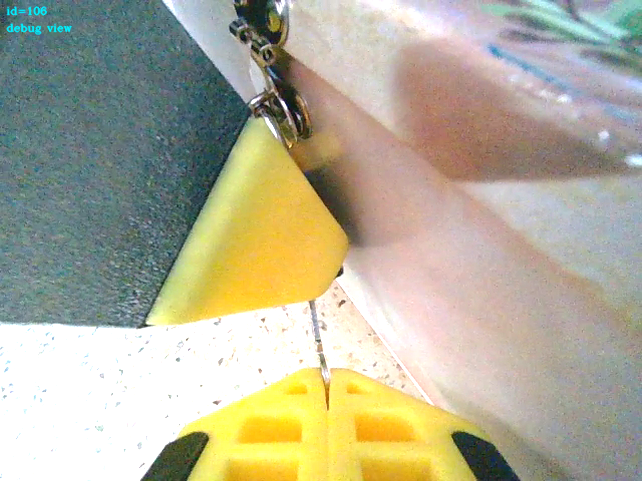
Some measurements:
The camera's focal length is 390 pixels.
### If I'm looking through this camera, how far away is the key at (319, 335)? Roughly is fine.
149mm

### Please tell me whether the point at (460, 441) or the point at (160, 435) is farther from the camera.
The point at (160, 435)

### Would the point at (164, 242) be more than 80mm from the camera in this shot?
No

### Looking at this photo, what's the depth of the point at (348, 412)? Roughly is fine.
71mm

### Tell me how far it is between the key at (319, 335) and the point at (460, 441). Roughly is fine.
91mm

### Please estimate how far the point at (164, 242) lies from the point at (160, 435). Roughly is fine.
120mm

